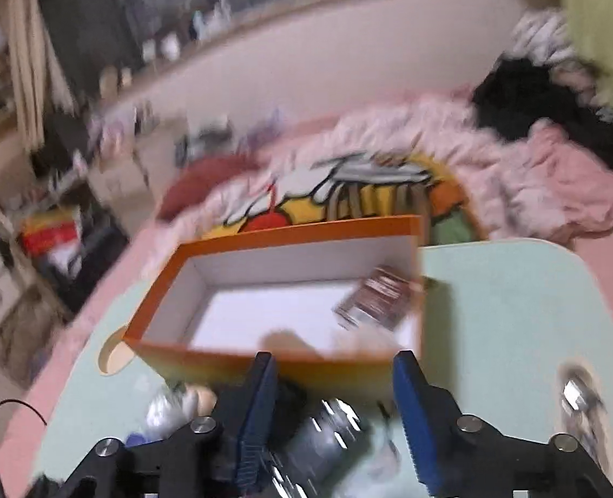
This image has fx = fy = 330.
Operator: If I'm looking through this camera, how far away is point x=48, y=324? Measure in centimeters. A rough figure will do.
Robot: 150 cm
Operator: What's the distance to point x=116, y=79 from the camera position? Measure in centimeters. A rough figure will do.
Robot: 150 cm
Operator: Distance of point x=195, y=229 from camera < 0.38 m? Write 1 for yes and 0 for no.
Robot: 0
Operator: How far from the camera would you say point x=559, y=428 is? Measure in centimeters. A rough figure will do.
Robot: 13 cm
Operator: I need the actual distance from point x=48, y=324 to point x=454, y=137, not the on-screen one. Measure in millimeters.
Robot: 2147 mm
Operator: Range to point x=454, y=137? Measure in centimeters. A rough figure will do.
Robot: 61 cm
